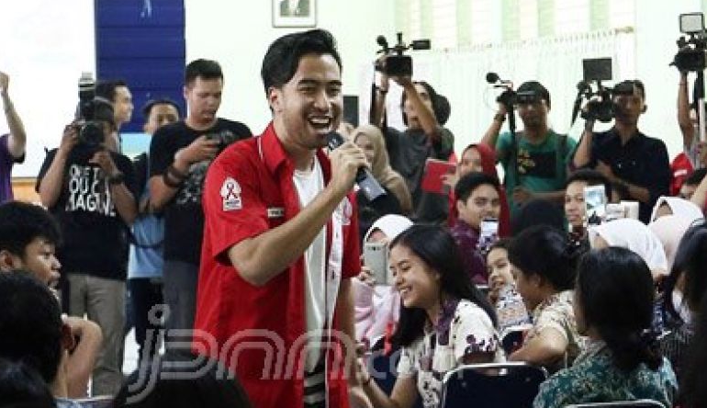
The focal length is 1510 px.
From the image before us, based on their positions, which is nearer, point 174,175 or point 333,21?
point 174,175

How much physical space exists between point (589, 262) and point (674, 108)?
236 inches

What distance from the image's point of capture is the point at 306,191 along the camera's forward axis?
3.06m

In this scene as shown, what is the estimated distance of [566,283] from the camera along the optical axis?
4350mm

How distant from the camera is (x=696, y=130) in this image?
314 inches

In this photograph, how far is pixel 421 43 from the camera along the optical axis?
7.97 meters

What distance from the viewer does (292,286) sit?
2.96 meters

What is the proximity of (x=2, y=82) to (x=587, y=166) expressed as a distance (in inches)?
115

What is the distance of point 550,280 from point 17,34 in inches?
332

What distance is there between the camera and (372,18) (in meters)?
13.5

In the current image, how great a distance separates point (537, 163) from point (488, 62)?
13.1 feet

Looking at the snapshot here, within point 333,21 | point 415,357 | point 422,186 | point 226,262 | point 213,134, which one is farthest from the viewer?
point 333,21

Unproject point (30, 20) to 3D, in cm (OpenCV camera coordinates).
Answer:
(-257, -146, 1196)

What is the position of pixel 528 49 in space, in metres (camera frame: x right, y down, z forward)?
(1.25, -1.11, 10.87)

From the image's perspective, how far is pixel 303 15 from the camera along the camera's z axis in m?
13.2

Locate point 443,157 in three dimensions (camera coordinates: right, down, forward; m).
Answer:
(0.48, -0.24, 7.97)

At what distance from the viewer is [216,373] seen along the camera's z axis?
6.95ft

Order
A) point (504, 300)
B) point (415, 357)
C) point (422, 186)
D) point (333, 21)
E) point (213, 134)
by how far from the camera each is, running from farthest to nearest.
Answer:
1. point (333, 21)
2. point (422, 186)
3. point (213, 134)
4. point (504, 300)
5. point (415, 357)

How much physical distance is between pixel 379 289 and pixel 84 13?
23.6 ft

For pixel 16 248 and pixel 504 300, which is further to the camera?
pixel 504 300

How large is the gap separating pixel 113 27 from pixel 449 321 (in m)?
8.77

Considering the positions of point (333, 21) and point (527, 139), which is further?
point (333, 21)

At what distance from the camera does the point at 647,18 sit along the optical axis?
9398 millimetres
